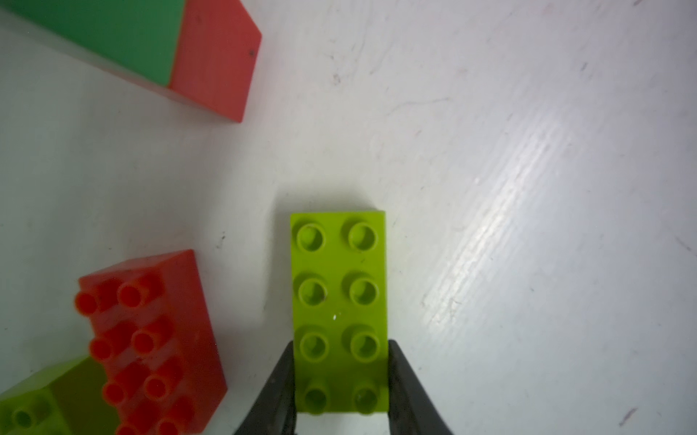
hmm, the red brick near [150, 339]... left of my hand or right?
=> left
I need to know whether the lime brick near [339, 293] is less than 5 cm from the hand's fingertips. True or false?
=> True.
